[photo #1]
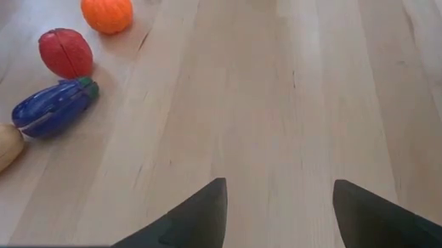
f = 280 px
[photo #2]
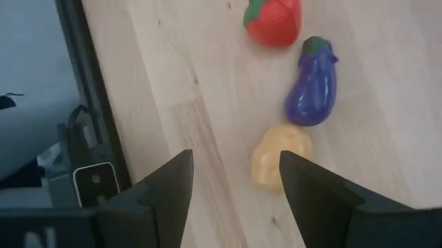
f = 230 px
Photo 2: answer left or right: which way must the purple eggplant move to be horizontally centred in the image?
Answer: left
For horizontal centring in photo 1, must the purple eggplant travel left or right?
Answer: right
